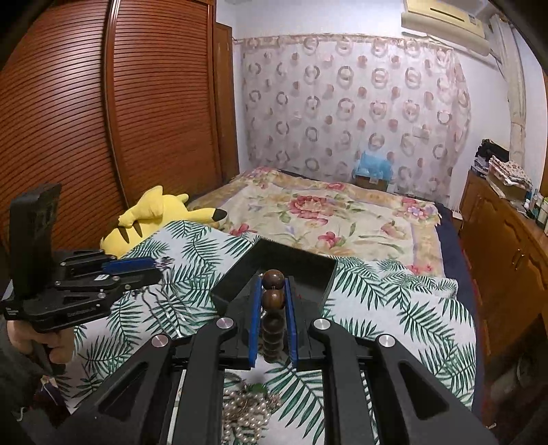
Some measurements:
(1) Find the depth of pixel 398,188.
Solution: 1.732 m
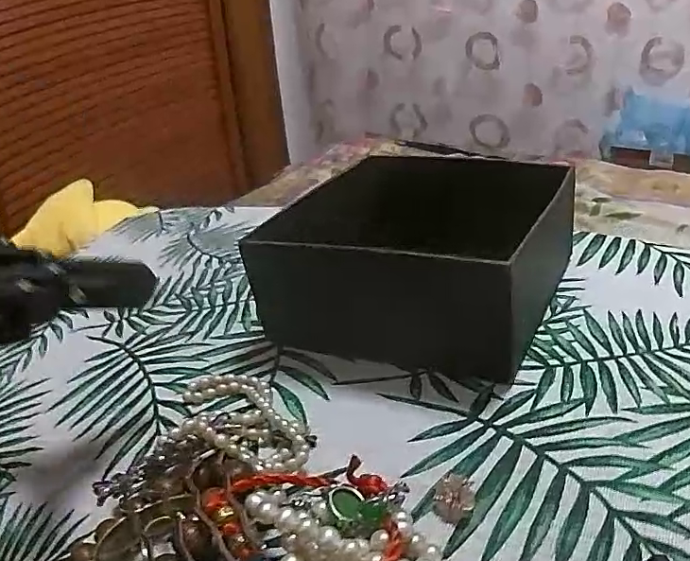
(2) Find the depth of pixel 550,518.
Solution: 0.167 m
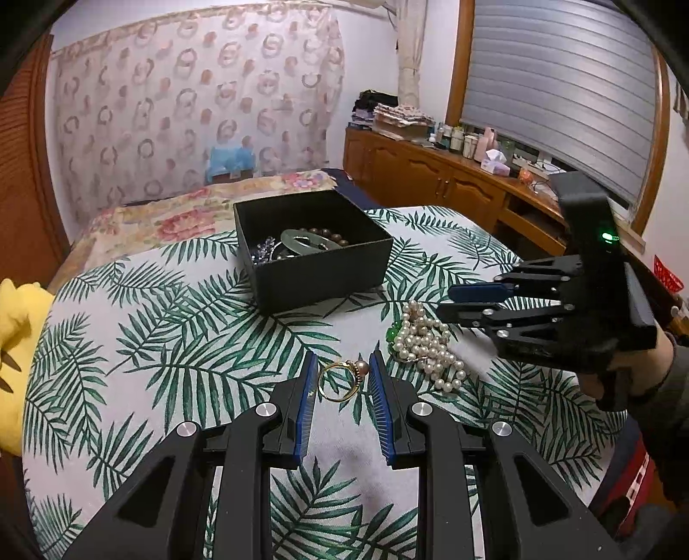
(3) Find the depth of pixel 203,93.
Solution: 1.264 m
